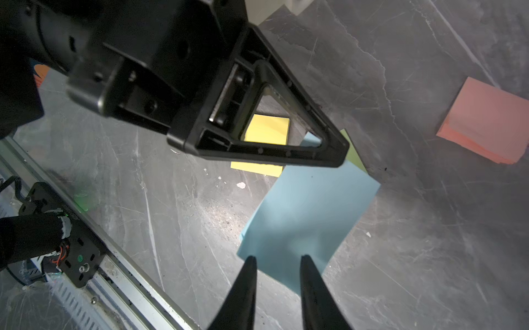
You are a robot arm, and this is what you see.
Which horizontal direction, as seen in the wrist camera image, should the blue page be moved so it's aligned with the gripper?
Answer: Left.
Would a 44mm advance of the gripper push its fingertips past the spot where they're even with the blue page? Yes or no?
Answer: Yes.
